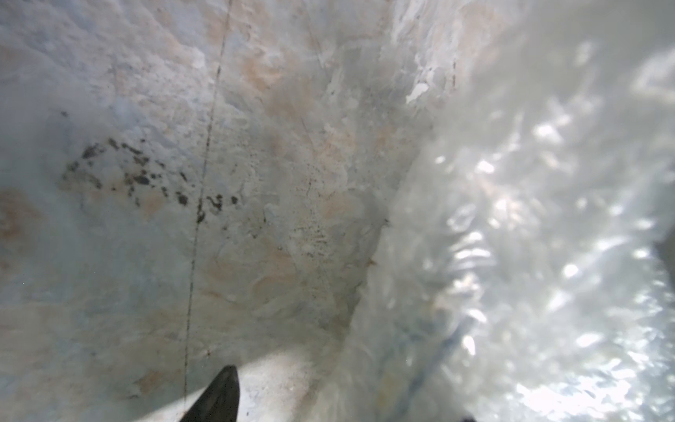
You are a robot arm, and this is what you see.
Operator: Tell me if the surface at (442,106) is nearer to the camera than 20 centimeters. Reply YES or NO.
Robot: YES
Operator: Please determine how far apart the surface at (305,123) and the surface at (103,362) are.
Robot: I'd say 10.2 centimeters.
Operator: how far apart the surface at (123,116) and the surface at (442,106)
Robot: Estimated: 11.6 centimeters.
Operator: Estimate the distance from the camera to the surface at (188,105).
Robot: Depth: 7.9 centimeters.
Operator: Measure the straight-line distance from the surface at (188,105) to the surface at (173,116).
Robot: Around 0.5 centimeters.
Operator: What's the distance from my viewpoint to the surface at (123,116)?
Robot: About 7.4 centimeters from the camera.
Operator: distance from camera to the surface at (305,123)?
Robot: Somewhere near 9.4 centimeters.
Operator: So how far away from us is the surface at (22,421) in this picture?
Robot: About 7.5 centimeters.
